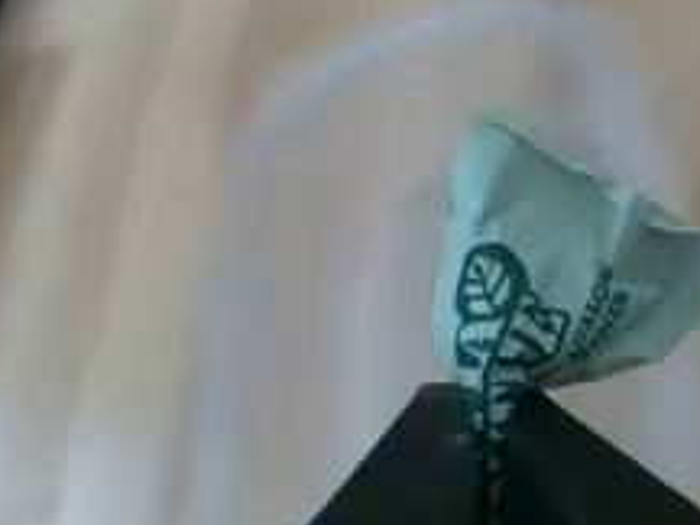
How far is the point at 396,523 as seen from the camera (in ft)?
0.244

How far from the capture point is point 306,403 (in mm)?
259

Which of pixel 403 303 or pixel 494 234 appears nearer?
pixel 494 234

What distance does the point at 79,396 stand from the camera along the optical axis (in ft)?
1.002

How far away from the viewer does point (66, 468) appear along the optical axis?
0.298 m

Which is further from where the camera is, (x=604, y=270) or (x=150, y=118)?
(x=150, y=118)

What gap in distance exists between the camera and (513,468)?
0.089m

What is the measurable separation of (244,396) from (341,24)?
109 mm

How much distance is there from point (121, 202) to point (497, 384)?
0.797ft

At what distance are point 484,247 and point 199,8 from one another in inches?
10.25

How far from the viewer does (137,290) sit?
0.308m

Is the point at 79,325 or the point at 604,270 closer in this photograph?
the point at 604,270

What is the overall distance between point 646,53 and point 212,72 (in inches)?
5.44

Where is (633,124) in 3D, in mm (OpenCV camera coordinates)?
(65, -31, 236)

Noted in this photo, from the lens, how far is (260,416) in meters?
0.266

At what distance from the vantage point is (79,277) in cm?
32.4

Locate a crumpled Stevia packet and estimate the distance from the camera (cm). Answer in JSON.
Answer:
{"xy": [571, 277], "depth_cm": 9.8}

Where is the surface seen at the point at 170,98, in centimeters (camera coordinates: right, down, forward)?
(-5.6, -5.1, 33.0)
